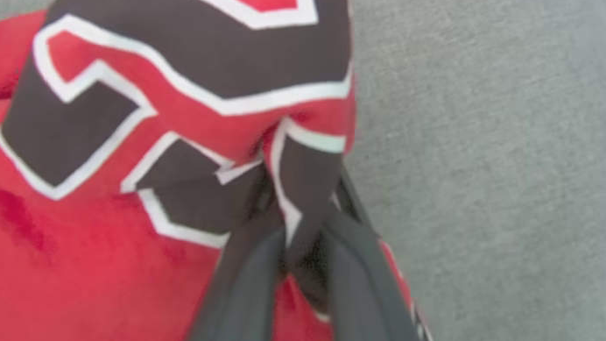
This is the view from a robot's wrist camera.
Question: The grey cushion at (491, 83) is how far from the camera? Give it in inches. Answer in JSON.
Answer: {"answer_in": 6.7}

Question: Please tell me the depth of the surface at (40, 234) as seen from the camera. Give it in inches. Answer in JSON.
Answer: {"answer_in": 5.4}

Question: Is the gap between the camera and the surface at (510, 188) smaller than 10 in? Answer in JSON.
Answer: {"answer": true}

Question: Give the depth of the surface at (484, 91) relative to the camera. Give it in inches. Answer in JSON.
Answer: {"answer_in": 6.7}

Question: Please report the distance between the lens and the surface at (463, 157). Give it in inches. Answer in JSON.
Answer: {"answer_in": 6.6}

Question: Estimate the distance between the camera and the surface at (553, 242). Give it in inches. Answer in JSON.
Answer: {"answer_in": 6.5}

